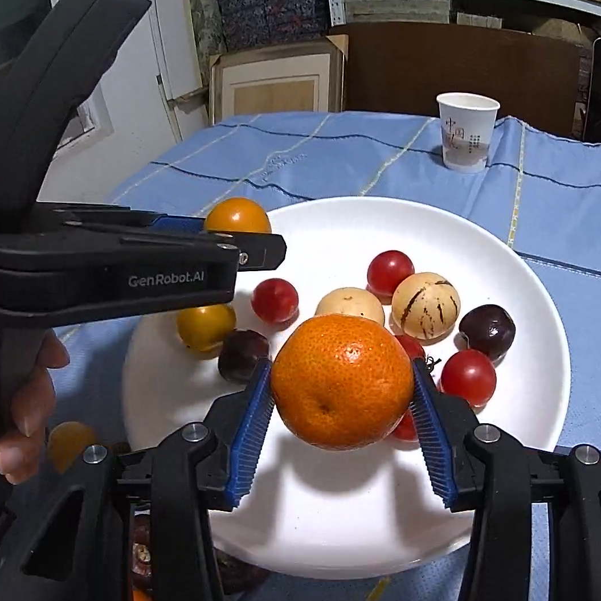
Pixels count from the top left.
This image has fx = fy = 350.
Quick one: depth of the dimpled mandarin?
10.1 cm
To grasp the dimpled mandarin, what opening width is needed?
4.5 cm
